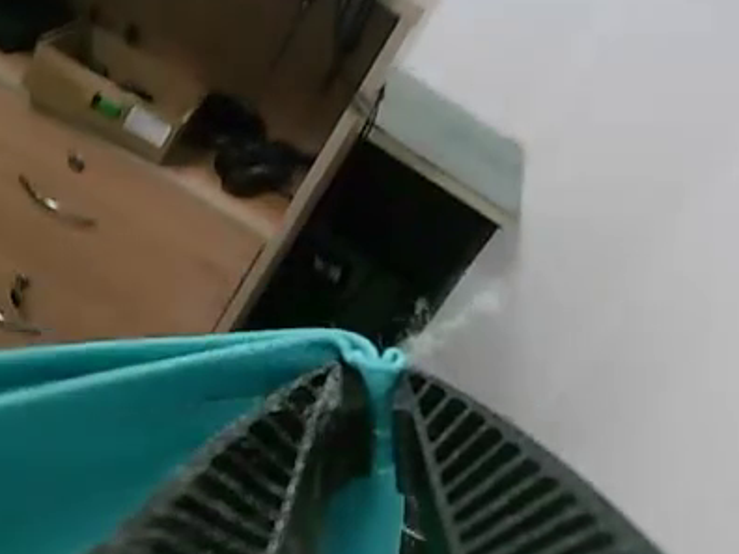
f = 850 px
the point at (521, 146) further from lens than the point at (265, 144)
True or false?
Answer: true
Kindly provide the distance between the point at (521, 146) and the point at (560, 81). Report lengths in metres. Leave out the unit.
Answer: 0.13
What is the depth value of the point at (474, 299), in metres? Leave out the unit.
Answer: 1.46
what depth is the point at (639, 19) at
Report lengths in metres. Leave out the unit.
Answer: 1.39
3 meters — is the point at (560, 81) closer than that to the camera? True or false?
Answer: true
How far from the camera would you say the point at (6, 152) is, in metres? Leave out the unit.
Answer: 0.99
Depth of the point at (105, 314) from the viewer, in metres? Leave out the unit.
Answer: 1.07
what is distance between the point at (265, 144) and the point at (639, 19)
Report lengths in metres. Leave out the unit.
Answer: 0.71
